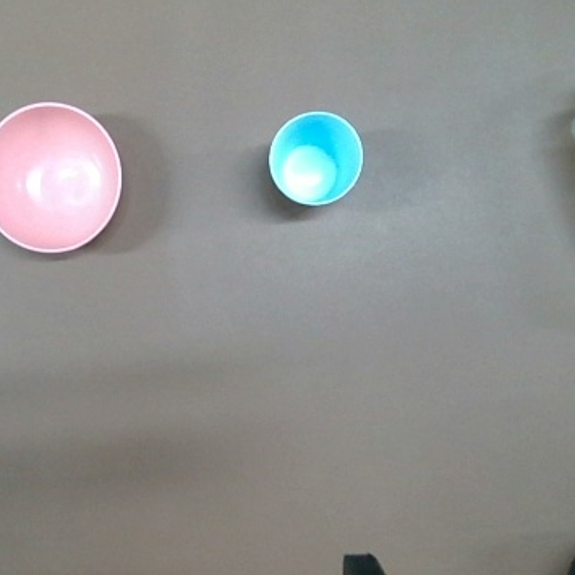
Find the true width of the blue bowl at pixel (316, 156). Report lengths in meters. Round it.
About 0.08m, judging by the image.
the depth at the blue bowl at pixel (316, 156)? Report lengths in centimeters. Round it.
Estimated at 59cm.
